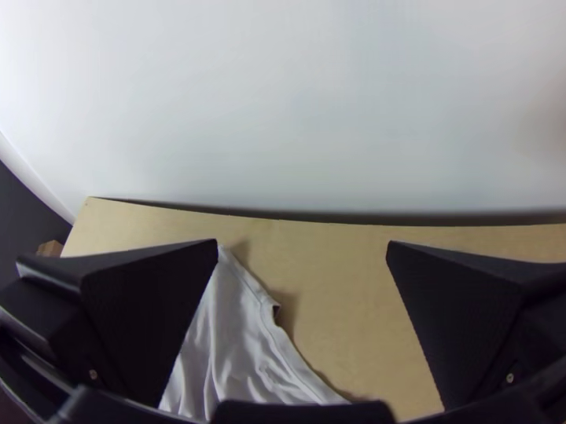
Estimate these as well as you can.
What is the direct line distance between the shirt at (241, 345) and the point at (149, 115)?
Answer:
0.34 m
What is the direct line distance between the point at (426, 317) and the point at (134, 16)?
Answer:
0.34 m
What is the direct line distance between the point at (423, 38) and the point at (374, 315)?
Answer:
0.32 m
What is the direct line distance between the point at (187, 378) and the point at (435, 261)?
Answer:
0.37 m
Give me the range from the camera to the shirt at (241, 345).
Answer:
0.33 m
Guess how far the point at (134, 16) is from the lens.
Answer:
0.20 m
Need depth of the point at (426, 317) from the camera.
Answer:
0.08 m
